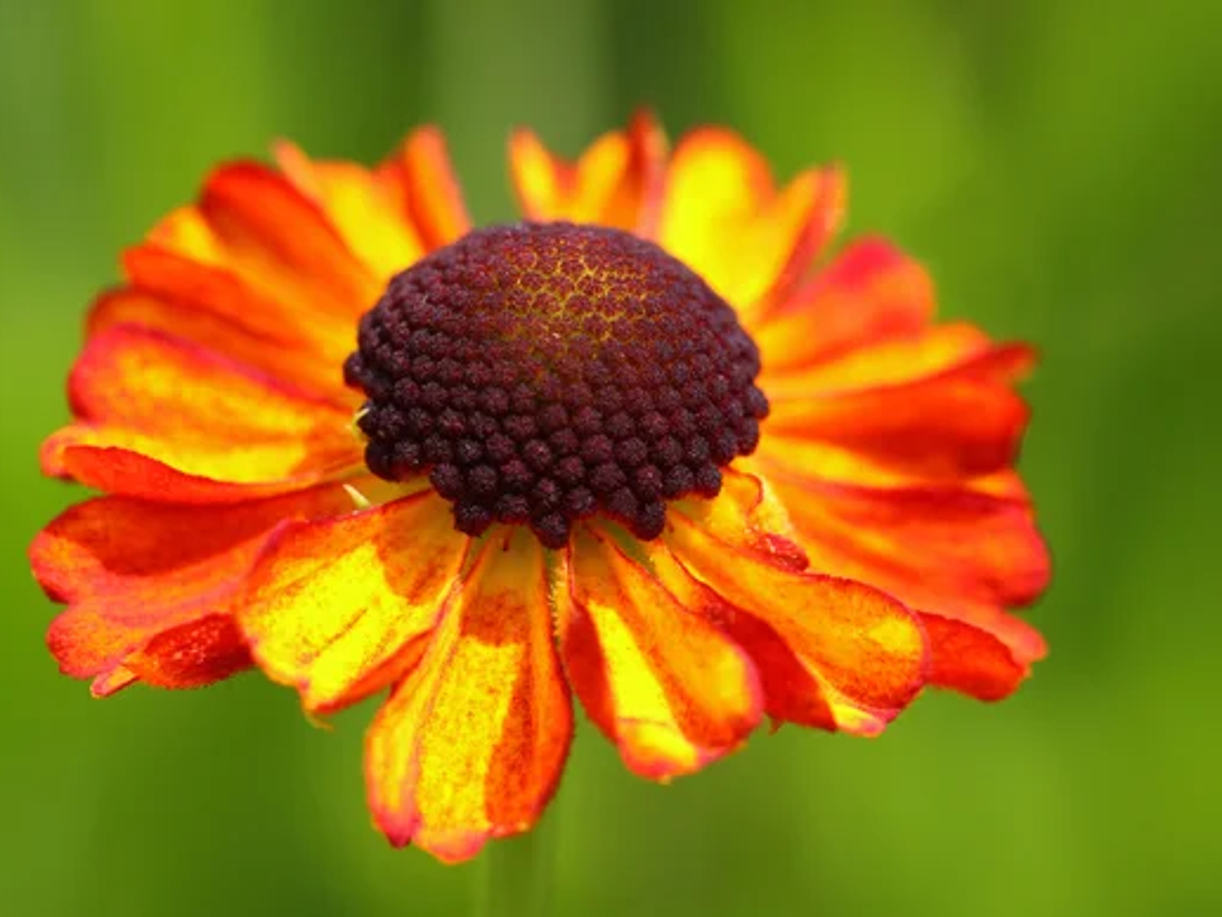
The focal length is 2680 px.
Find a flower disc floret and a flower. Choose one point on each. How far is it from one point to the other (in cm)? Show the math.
Flower disc floret: at (554, 379), depth ≈ 13.4 cm
Flower: at (542, 469), depth ≈ 13.3 cm
Difference in the image plane ≈ 0.5 cm
Depth difference = 13.4 − 13.3 = 0.1 cm
Straight-line distance = √(difference in the image plane² + depth difference²) = √(0.5² + 0.1²) = 0.5 cm
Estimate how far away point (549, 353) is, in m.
0.13
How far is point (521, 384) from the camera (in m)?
0.13
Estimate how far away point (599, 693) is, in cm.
12.6
